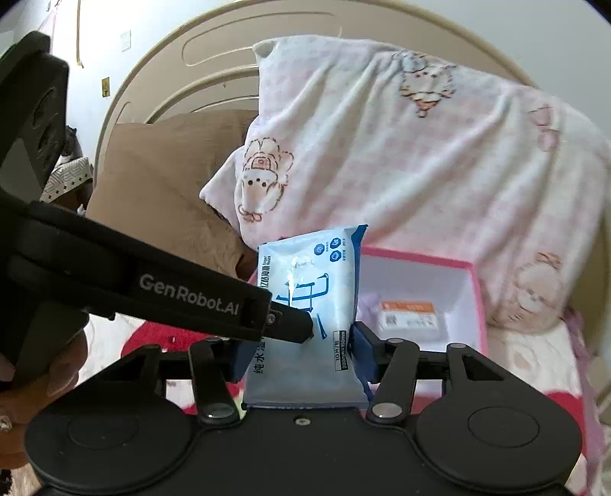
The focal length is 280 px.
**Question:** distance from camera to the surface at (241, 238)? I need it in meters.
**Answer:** About 0.501 meters

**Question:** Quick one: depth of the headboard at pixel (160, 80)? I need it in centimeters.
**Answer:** About 58.7 centimeters

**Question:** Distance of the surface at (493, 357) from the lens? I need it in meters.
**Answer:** About 0.339 meters

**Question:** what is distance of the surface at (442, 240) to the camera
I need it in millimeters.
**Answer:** About 382 millimeters

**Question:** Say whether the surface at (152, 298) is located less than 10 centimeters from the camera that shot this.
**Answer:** Yep

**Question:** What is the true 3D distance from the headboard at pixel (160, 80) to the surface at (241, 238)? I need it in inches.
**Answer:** About 21.3 inches

